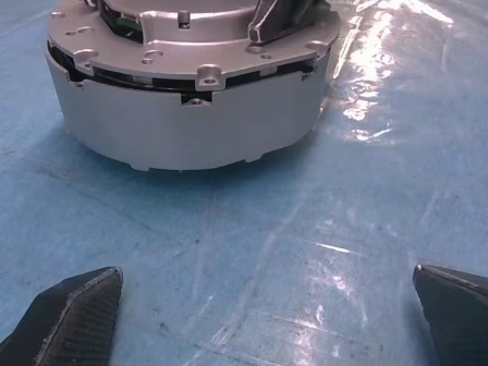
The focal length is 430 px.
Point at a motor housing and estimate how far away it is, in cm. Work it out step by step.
Location: (190, 114)
Edge pixels: (51, 74), (325, 74)
Size in pixels = 325 − 51 = 274 px
Real size ≈ 8.0 cm
Depth = focal length × real size ÷ size in pixels = 430 × 8.0 ÷ 274 = 12.6 cm
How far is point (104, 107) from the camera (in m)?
0.118
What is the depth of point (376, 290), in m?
0.112
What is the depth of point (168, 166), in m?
0.126
